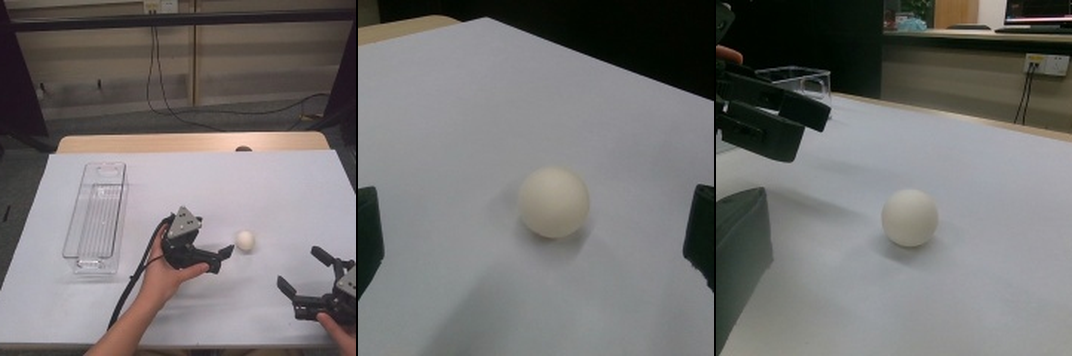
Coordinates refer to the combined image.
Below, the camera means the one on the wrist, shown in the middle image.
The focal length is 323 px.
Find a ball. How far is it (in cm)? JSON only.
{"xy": [553, 202], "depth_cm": 16.6}
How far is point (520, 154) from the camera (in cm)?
24.6
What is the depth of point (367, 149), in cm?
22.6
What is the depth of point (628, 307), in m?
0.163
